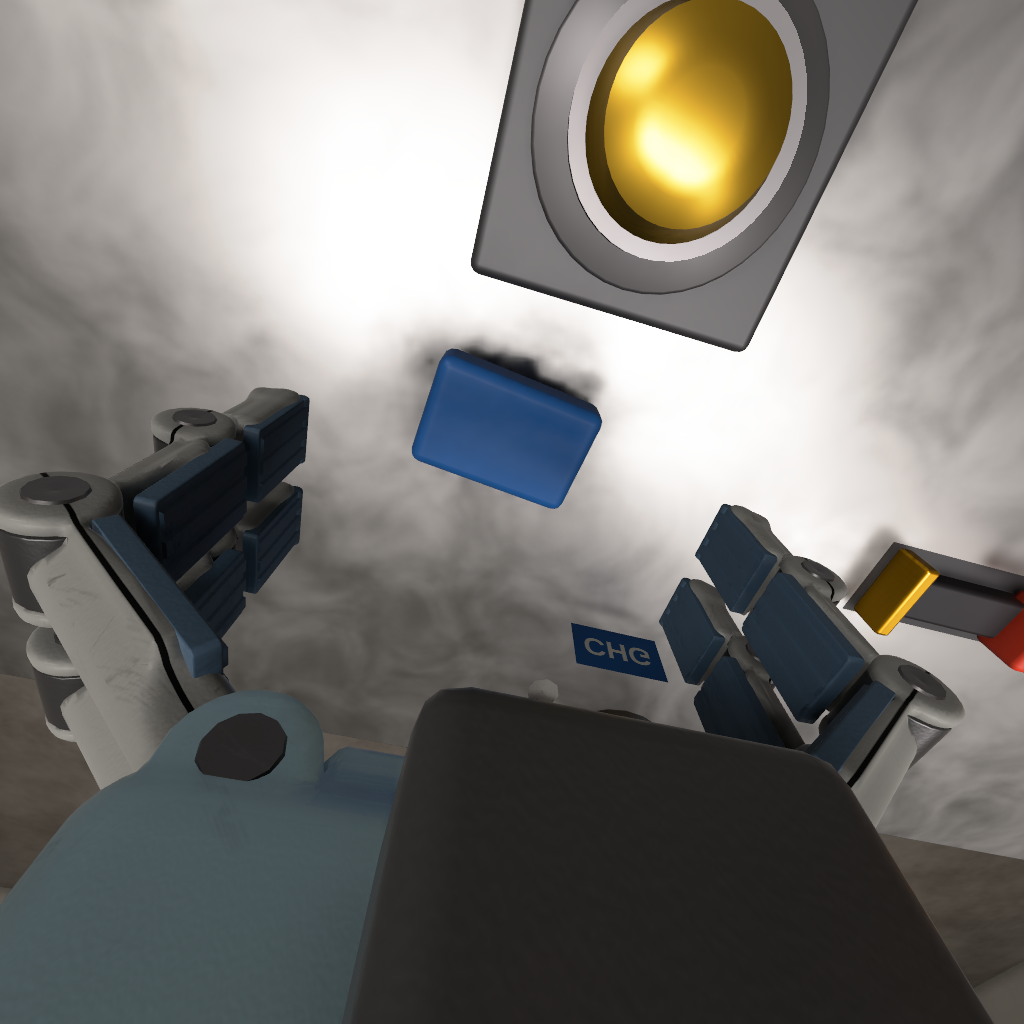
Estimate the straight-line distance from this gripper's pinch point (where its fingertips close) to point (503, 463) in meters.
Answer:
0.073

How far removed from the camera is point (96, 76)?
172 millimetres

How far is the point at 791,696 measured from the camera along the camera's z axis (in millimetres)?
103

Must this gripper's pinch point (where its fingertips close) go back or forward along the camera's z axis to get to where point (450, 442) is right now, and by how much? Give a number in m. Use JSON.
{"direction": "forward", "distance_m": 0.064}

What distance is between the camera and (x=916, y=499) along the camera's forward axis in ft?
0.817

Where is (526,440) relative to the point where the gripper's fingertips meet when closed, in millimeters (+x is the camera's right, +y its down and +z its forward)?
(8, -34, 63)

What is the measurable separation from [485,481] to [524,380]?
1.87 inches

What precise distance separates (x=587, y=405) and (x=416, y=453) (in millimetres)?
78

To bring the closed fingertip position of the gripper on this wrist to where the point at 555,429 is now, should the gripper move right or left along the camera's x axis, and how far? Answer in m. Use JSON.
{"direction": "right", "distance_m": 0.021}

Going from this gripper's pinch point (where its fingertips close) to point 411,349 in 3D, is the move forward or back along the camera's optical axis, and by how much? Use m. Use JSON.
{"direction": "forward", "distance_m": 0.066}

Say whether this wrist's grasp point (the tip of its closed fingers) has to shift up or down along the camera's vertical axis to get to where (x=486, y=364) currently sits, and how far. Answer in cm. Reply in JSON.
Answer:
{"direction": "up", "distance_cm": 6.5}

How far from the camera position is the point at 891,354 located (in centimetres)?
21.5

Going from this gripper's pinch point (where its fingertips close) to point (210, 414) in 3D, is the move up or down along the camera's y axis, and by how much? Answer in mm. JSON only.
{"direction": "up", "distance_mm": 24}

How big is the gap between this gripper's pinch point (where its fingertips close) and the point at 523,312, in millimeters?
105

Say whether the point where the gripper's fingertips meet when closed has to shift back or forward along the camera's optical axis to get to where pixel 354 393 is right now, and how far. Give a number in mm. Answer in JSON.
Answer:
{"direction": "forward", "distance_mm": 76}

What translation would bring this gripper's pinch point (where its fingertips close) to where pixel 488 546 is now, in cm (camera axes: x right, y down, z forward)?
(-1.1, 1.6, 11.6)

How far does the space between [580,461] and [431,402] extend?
2.72 inches

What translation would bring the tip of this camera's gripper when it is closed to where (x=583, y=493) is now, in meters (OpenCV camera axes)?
(0.038, -0.012, 0.100)

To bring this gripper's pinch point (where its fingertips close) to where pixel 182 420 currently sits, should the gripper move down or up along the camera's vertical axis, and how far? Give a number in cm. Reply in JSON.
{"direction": "up", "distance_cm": 2.1}

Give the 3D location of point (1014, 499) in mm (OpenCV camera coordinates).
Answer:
(253, -6, 249)
